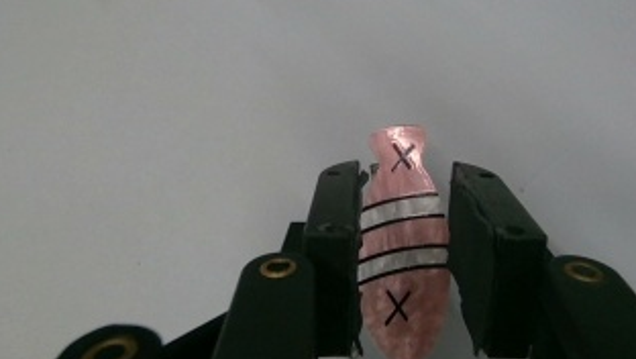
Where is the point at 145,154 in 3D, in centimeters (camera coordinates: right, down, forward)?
(-5.4, -0.8, 14.5)

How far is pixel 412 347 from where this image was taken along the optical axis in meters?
0.096

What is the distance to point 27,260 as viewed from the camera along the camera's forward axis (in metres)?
0.135

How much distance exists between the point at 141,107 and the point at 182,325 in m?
0.074

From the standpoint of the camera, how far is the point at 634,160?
0.127 m

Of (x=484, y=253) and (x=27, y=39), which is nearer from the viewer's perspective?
(x=484, y=253)

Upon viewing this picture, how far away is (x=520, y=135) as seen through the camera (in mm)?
134

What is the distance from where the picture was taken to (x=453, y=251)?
0.090m

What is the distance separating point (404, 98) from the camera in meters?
0.144

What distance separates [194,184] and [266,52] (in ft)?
0.175

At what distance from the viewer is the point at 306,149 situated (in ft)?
0.455

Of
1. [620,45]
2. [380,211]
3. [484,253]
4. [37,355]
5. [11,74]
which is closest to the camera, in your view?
[484,253]

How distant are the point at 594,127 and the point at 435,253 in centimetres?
8.2

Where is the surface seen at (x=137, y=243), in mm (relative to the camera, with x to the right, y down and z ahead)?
(-51, 18, 133)

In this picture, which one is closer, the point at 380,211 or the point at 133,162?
the point at 380,211

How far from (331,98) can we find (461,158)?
46mm

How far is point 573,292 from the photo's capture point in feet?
0.198

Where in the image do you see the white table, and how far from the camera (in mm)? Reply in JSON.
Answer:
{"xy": [592, 54], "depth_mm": 144}
